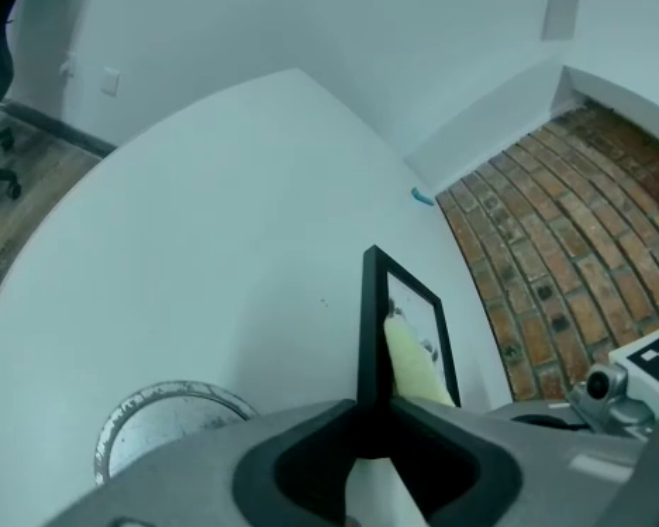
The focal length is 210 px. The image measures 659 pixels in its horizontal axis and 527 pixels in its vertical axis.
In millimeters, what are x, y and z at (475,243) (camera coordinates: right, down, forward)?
(409, -71, 522)

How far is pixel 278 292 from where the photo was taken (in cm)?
10.9

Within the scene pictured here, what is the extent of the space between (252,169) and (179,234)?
0.079 metres

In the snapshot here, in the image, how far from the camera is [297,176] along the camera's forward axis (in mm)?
181

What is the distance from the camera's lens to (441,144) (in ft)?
2.009

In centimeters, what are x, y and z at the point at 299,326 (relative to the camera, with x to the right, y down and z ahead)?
(-1.6, 3.1, 10.6)

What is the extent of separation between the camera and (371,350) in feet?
0.370

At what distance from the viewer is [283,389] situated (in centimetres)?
8.2

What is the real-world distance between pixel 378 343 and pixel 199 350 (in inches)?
3.55

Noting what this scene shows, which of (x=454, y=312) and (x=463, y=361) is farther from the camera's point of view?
(x=454, y=312)

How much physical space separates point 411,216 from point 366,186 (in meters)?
0.123

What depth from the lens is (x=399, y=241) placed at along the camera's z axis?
252 mm

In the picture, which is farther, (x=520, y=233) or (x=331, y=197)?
(x=520, y=233)

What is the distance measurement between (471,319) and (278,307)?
343 mm

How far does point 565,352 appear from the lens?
0.234m

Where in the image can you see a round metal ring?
(171, 420)

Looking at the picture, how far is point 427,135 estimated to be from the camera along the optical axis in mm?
606

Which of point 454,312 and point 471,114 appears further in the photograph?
point 471,114
